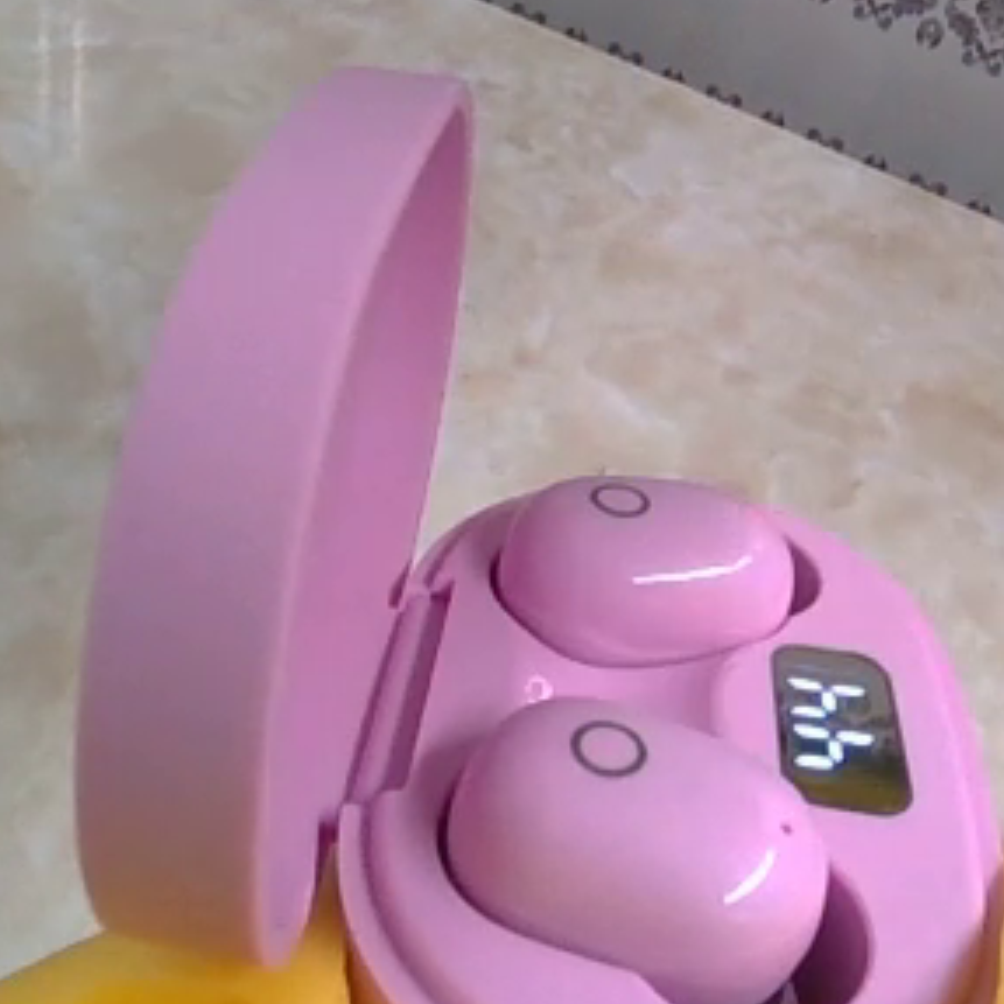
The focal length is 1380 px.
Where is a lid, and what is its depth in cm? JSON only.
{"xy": [274, 470], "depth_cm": 5.8}
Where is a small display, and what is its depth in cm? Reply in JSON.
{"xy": [834, 697], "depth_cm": 9.2}
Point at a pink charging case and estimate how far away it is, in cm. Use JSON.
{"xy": [288, 610], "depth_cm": 5.7}
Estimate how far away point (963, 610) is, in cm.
43.0
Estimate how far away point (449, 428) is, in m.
0.431
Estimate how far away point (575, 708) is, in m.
0.079
